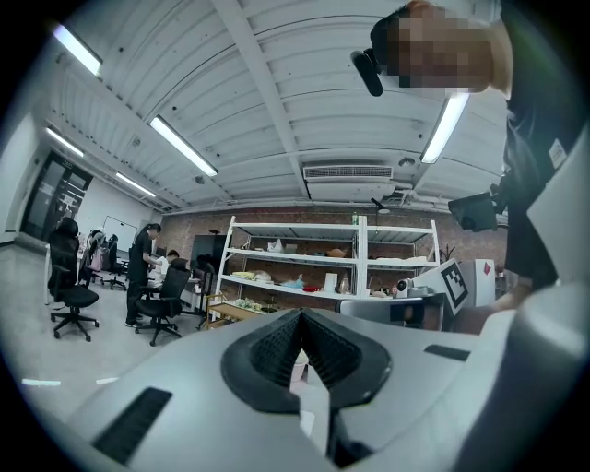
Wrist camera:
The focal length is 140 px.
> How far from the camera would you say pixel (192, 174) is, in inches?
93.6 in
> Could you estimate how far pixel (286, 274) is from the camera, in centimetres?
232.0 cm
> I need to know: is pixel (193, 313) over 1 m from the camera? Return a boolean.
true
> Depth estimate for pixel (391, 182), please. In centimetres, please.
180.5 cm
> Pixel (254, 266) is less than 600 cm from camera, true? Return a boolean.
true
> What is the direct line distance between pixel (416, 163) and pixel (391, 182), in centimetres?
51.4 cm
